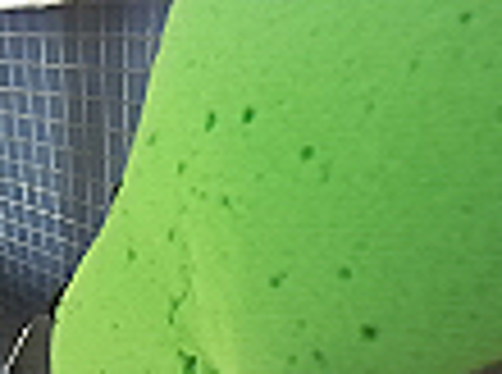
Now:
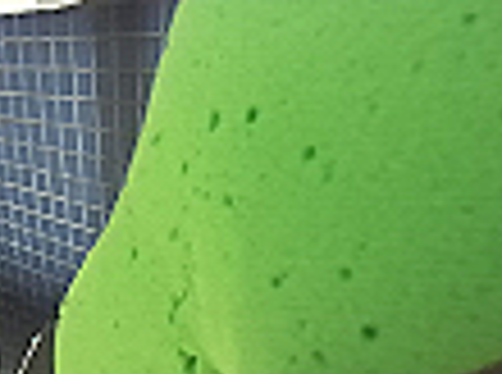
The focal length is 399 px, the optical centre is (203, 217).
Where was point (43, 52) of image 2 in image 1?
[30, 48]
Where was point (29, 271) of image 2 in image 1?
[16, 262]
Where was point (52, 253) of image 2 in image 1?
[38, 244]
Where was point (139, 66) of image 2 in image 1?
[125, 65]
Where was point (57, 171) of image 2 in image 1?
[44, 165]
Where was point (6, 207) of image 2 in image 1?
out of view
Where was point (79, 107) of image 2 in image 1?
[67, 103]
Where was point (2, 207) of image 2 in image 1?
out of view
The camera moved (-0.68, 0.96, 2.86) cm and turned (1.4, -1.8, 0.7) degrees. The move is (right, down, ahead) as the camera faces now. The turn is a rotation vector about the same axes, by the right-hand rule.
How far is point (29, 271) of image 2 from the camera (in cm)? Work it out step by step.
Same point in image 1: (16, 262)
Lens distortion: small
With the camera's turn undone = (16, 262) rotated by (-1.4, 1.8, -0.7) degrees = (31, 273)
Shift in x = 31 - 29 = 2 px, too small to triangulate
Estimated depth ≈ 96.5 cm
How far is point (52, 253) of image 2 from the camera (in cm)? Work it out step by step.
Same point in image 1: (38, 244)
Lens distortion: small
With the camera's turn undone = (38, 244) rotated by (-1.4, 1.8, -0.7) degrees = (53, 255)
Shift in y = 255 - 253 = 2 px, too small to triangulate
Estimated depth ≈ 89.4 cm
